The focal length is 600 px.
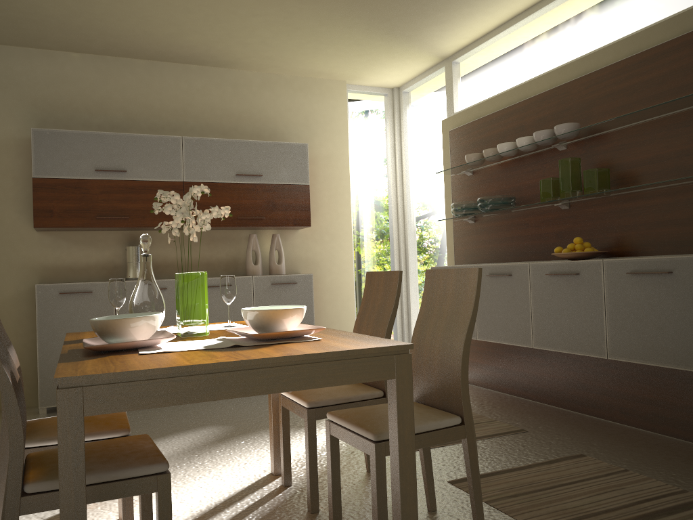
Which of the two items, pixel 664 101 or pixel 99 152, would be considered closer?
pixel 664 101

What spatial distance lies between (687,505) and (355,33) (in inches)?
160

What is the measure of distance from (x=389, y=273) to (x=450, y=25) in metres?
2.90

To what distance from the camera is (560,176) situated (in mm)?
3888

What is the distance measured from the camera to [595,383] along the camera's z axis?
3.94 metres

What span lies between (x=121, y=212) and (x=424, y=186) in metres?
2.92

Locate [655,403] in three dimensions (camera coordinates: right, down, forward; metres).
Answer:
(1.82, 0.84, 3.53)

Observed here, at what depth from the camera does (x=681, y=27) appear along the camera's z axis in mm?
3361

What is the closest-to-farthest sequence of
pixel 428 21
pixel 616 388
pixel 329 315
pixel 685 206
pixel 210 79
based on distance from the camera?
pixel 685 206 → pixel 616 388 → pixel 428 21 → pixel 210 79 → pixel 329 315

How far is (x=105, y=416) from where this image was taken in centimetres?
237

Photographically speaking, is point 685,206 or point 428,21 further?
point 428,21

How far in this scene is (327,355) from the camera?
5.70ft

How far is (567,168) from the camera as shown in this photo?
3.83m

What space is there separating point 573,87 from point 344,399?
2.74 meters

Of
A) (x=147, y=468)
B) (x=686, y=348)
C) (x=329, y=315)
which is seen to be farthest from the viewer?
(x=329, y=315)

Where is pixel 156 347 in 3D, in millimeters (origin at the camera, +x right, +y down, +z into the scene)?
(-624, 288, 1972)

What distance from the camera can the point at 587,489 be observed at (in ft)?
8.84

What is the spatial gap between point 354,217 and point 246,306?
1.62 metres

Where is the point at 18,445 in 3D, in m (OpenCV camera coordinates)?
(-0.89, 0.50, 1.64)

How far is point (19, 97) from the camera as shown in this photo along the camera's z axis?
4986 mm

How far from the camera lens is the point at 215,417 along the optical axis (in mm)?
4362

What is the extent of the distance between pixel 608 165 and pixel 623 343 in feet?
3.84
